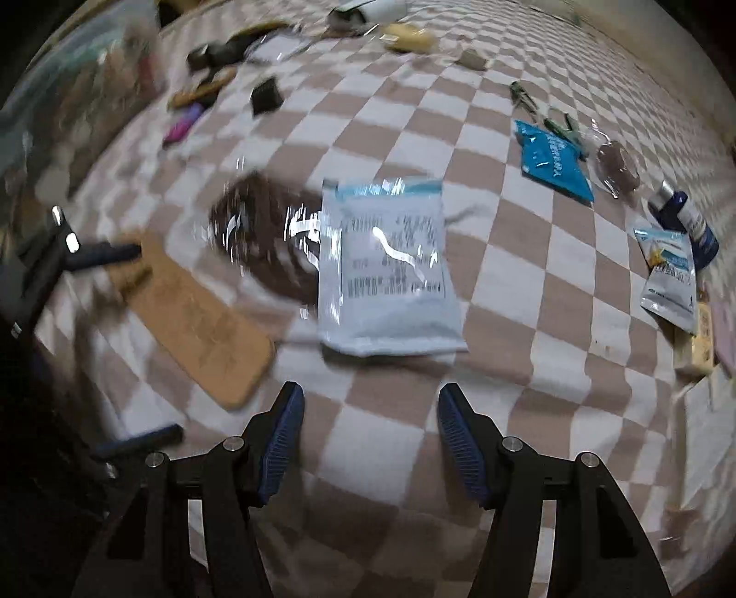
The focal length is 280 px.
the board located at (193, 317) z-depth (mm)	134
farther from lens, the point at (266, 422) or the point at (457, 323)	point at (457, 323)
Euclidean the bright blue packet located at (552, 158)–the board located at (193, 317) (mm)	261
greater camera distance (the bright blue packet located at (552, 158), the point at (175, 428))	bright blue packet located at (552, 158)
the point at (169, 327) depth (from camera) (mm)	133
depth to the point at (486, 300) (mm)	141
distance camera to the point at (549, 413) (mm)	121
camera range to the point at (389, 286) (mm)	132
